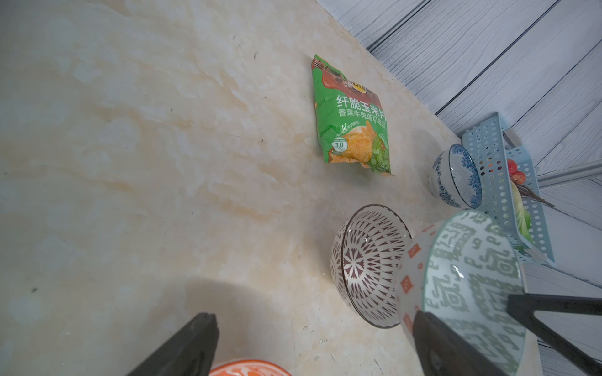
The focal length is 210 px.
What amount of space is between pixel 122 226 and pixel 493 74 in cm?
65.0

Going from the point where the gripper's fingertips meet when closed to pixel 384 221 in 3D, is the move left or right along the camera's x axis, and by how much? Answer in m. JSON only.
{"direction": "right", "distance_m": 0.088}

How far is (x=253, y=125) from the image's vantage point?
0.766 feet

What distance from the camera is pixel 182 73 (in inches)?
8.07

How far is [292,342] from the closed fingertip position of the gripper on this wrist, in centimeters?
13.7

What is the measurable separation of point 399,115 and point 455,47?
0.155m

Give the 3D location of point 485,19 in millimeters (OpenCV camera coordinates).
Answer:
(307, -284, 362)

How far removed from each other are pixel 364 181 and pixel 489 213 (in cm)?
31.7

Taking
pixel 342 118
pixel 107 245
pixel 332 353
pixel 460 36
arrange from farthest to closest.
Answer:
pixel 460 36 > pixel 342 118 > pixel 332 353 > pixel 107 245

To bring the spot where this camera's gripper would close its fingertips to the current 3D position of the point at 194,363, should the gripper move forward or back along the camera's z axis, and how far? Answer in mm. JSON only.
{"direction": "back", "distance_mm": 17}

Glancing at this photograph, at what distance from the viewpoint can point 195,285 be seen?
6.79 inches

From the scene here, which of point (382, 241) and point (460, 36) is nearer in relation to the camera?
point (382, 241)

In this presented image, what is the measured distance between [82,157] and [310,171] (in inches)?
7.92

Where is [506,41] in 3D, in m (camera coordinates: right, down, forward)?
(0.371, -0.269, 0.390)

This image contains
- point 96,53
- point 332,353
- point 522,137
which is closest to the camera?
point 96,53

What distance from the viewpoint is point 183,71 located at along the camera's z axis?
8.09 inches

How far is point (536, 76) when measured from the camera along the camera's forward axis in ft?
1.439

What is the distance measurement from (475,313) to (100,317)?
279 mm

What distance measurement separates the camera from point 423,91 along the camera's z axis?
471mm

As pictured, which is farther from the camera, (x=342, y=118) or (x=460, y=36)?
(x=460, y=36)

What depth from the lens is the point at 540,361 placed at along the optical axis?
0.518 m

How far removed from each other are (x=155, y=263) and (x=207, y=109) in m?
0.139

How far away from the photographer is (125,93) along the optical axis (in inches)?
6.91

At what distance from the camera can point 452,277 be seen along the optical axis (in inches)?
7.11

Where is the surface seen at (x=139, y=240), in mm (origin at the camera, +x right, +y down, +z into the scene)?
(-127, 32, 160)

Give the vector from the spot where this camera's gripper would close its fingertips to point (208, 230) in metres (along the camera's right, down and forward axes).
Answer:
(-0.086, -0.021, 0.092)

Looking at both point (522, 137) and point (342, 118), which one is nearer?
point (342, 118)
